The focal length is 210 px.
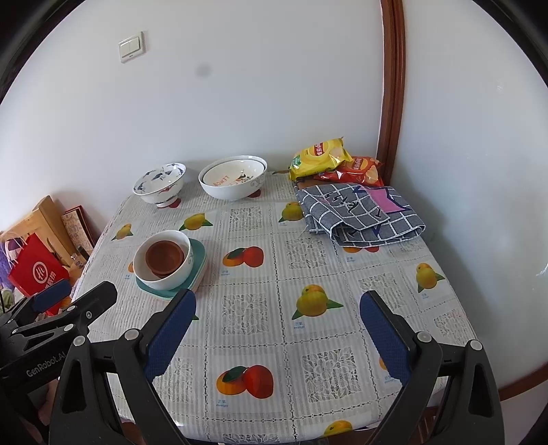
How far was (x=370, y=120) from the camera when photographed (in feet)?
2.010

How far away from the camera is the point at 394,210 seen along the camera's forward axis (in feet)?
1.474

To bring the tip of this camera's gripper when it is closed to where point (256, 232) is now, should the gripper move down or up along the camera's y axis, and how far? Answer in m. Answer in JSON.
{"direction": "up", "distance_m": 0.039}

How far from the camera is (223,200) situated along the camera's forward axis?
22.58 inches

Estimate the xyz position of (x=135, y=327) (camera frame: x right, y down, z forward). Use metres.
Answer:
(-0.276, 0.182, 0.309)

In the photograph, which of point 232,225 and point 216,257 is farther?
point 232,225

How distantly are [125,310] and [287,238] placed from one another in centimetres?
38.6

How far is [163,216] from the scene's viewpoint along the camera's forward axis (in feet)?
1.772

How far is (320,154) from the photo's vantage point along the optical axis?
1.815 feet

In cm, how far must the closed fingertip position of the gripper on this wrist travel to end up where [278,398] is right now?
21.8

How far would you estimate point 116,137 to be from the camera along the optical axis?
0.520 m

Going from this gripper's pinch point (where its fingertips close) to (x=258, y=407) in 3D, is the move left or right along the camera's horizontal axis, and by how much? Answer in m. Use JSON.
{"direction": "left", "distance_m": 0.029}

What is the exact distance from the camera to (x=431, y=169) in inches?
18.78

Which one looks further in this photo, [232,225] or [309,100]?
[309,100]

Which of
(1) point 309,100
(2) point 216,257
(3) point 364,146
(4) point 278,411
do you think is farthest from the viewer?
(3) point 364,146

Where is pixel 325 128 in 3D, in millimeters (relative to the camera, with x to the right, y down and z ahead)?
(155, -349, 626)

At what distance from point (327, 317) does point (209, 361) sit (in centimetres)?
20.1

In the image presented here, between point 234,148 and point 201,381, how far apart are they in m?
0.635

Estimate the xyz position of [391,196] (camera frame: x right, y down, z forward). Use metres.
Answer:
(0.286, -0.092, 0.474)

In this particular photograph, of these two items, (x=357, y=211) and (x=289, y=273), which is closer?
(x=289, y=273)

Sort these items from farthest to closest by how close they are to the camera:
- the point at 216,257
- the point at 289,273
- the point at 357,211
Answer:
the point at 357,211, the point at 216,257, the point at 289,273

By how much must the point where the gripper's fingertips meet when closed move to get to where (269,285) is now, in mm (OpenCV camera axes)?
(-18, 57, 244)

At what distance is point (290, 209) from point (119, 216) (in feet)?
1.870

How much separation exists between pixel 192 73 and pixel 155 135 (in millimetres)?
238

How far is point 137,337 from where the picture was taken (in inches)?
2.57

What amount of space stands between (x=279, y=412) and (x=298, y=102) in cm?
74.2

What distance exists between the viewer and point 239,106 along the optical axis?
55.0 cm
